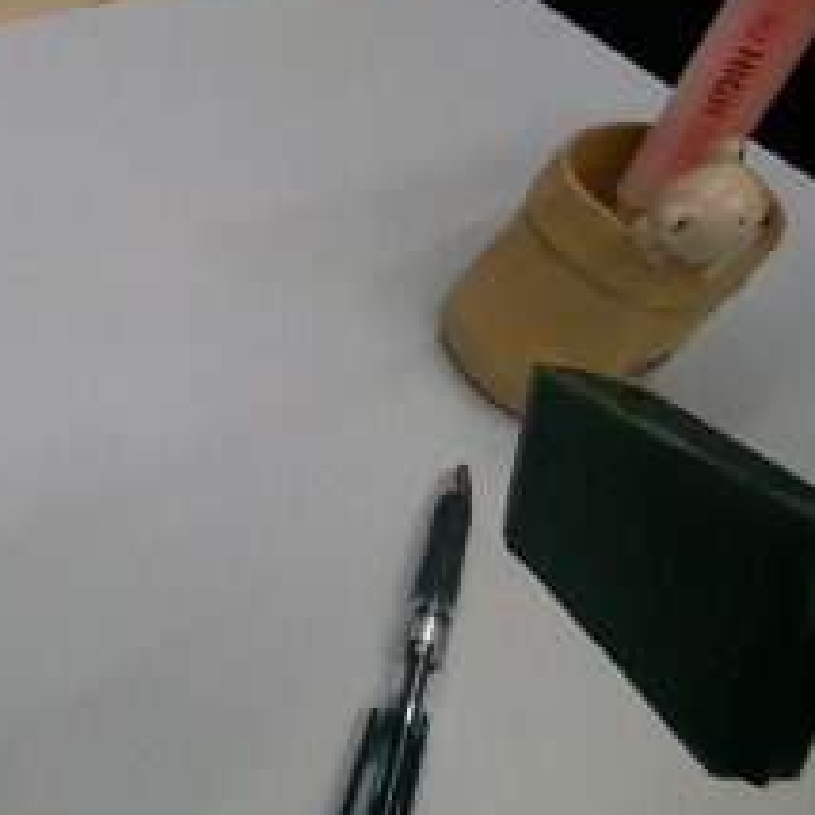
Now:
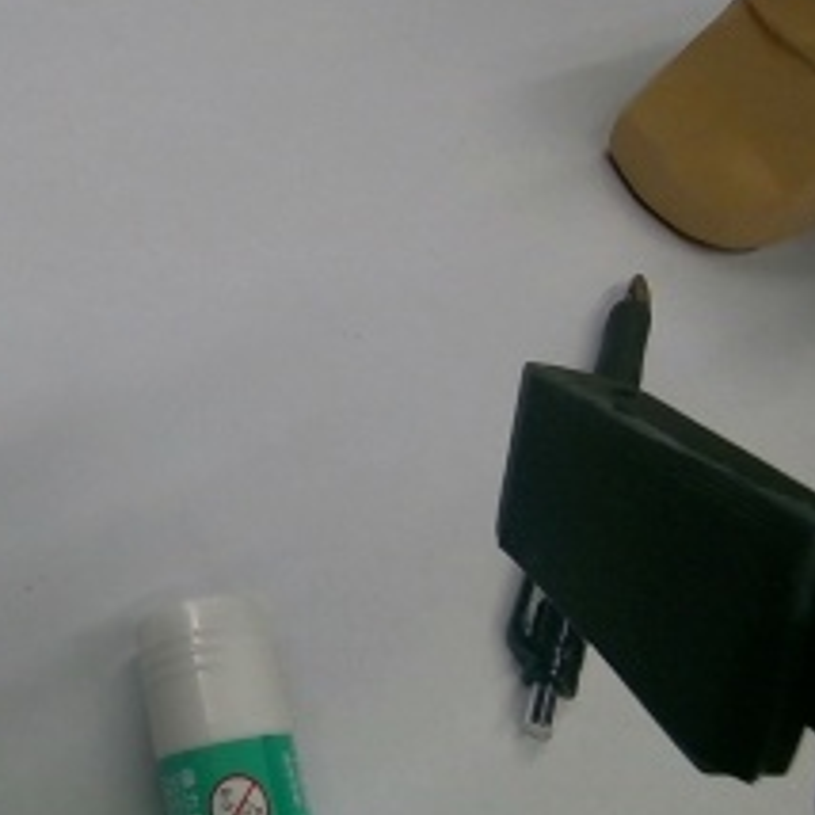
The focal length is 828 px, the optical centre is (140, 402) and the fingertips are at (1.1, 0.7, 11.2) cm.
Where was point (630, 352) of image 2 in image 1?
[448, 551]
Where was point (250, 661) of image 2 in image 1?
out of view
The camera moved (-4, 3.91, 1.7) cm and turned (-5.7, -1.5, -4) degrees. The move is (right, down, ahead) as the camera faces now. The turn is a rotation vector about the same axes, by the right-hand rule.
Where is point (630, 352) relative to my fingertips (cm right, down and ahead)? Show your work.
Same point in image 1: (448, 551)
Lens distortion: small
Without the rotation = (448, 551) rotated by (5.7, 1.5, 4) degrees = (460, 490)
Disparity in x = 460 - 630 = -170 px
Pixels from centre = 460 - 140 = 320 px
Depth = (focal length * move right - pixels from centre * move ahead) / disparity = (828 * (-4) - 320 * 1.7) / (-170) = (-3312 - 544) / (-170) = -3856 / (-170) = 22.7 cm
Right of the camera = (x - centre x) * depth / focal length = (630 - 140) * 22.7 / 828 = 13.4 cm
Down from the camera = (y - centre y) * depth / focal length = (352 - 402) * 22.7 / 828 = -1.4 cm
From the fingertips = (right, down, depth) - fingertips = (13.4, -1.4, 22.7) - (1.1, 0.7, 11.2) = (12.3, -2.1, 11.5) cm
Between the fingers? no
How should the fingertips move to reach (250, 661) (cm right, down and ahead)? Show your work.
Same point in image 1: out of view, so can't triangulate
Estimated depth ~ 15.0 cm
Right of the camera = (x - centre x) * depth / focal length = (250 - 140) * 15.0 / 828 = 2.0 cm
Down from the camera = (y - centre y) * depth / focal length = (661 - 402) * 15.0 / 828 = 4.7 cm
From the fingertips = (right, down, depth) - fingertips = (2.0, 4.7, 15.0) - (1.1, 0.7, 11.2) = (0.9, 4.0, 3.8) cm
Between the fingers? no
